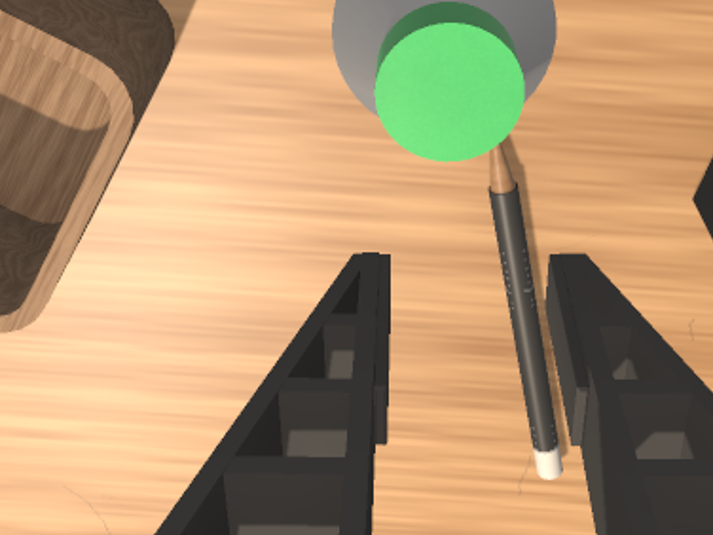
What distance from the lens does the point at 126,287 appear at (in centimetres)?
37.8

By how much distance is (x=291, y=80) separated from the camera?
33.4cm

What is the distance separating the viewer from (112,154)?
0.286m

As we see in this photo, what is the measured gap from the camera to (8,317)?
316mm

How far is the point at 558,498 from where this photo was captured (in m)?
0.423

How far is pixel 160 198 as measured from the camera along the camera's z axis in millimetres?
359

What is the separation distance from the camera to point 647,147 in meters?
0.341

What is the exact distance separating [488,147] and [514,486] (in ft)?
0.767

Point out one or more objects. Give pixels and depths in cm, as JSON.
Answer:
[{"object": "pen", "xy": [524, 315], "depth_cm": 36.6}, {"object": "bottle", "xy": [442, 6], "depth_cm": 21.2}]

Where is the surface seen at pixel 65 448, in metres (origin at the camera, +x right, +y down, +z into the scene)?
(-0.111, 0.069, 0.419)

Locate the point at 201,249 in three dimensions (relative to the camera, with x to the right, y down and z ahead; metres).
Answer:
(-0.053, -0.006, 0.369)

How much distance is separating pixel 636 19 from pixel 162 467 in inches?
9.59

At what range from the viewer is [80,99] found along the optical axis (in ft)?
1.107
